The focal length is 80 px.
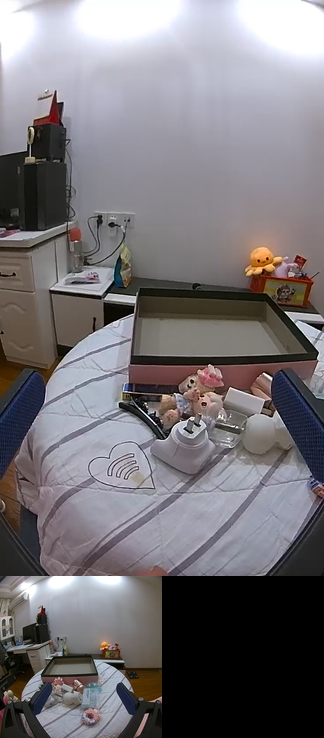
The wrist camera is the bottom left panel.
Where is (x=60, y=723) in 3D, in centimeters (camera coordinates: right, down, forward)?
(-6.8, 20.4, 16.6)

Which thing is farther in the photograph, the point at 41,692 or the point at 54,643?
the point at 54,643

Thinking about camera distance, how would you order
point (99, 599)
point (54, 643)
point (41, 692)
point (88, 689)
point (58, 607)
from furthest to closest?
point (54, 643) → point (58, 607) → point (99, 599) → point (88, 689) → point (41, 692)

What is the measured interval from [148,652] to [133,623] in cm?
85.1

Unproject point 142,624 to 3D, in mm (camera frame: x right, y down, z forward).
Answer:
(1358, -748, 1182)

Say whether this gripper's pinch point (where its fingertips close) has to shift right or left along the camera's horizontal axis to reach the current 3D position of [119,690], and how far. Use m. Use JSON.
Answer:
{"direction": "right", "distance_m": 0.049}

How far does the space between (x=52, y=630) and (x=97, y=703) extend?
65.57 inches

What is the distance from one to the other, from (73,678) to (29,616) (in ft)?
6.825

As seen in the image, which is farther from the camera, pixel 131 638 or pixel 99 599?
pixel 131 638

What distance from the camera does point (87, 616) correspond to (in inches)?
53.44

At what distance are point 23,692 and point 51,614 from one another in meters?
1.630

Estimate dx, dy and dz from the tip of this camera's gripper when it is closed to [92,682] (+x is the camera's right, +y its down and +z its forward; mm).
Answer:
(46, 69, 194)

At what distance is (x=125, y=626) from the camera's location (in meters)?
1.297

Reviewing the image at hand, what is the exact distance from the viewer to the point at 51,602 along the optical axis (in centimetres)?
130.2

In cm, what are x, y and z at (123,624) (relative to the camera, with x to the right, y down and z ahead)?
(86.0, -67.8, 128.9)

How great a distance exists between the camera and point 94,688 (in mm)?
278

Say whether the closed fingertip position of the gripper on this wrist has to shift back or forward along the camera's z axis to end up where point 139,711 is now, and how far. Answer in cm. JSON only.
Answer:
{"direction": "back", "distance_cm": 8.7}

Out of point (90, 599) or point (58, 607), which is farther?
point (58, 607)

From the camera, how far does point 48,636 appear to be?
1.526 meters

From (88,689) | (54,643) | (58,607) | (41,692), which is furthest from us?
(54,643)

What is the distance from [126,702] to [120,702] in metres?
0.220

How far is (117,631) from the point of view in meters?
1.369

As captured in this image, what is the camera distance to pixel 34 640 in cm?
155.7

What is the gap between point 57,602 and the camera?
4.249ft

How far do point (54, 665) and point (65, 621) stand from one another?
121.7 centimetres

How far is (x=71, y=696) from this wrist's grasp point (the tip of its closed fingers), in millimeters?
150

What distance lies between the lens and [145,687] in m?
1.016
